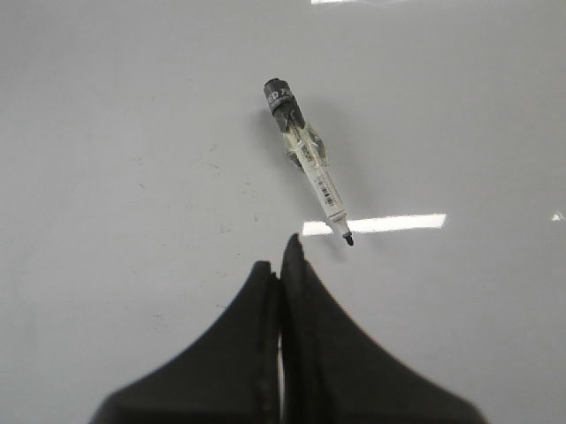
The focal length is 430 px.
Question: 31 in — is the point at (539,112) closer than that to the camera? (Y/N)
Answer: Y

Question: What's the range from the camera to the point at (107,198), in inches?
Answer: 13.3 in

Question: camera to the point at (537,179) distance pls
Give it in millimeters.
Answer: 345 mm

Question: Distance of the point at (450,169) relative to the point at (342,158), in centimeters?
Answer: 8.6 cm

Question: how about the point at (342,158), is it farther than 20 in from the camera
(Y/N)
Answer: N

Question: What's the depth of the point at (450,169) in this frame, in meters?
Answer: 0.345 m

